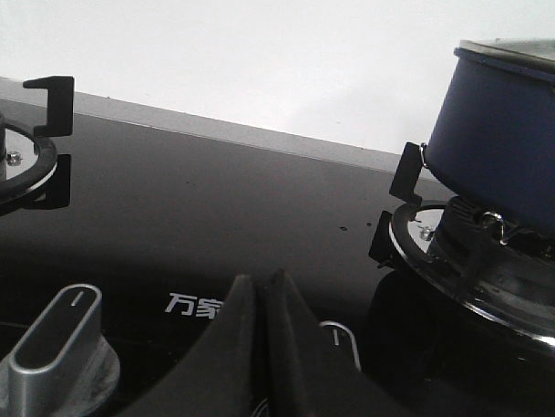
Prompt: Would the gripper still be short of the pot at [500, 134] after advancing 90 mm in the direction it points? Yes or no?
Response: yes

Prompt: Side offset from my fingertips to the pot at [500, 134]? Reply in plain English.
Response: The off-center distance of the pot at [500, 134] from the gripper centerline is 138 mm right.

Prompt: in gripper frame, up/down to the pot at [500, 134]? Reply in plain English.
Response: The vertical component of the pot at [500, 134]'s offset from the gripper axis, in the wrist image, is 5 mm up.

